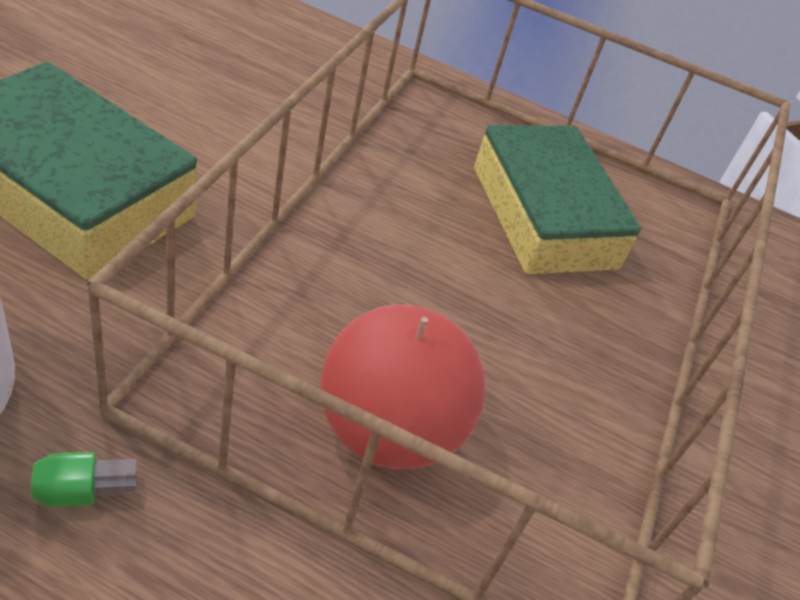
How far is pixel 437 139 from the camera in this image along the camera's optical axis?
1.706 ft

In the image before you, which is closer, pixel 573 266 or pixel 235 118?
pixel 573 266

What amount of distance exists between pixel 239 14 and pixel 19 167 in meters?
0.247

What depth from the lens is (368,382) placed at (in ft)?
1.029

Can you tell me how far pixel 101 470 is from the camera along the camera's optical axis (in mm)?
312

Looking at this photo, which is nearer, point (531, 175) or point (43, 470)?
point (43, 470)

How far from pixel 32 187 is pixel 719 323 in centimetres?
34.9

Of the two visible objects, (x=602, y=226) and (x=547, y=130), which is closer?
(x=602, y=226)

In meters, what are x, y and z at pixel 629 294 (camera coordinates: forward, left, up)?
(0.456, -0.124, 0.003)

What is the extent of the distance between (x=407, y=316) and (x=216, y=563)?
116 millimetres

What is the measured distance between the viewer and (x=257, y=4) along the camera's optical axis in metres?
0.589

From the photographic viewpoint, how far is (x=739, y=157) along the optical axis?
52.59 inches

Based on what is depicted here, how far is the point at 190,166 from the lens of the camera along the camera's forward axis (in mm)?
403

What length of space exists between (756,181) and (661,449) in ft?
0.568

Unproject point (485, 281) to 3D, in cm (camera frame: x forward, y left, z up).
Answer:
(44.1, -4.5, 1.0)

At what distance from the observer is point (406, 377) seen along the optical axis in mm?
312

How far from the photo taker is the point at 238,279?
1.339 feet
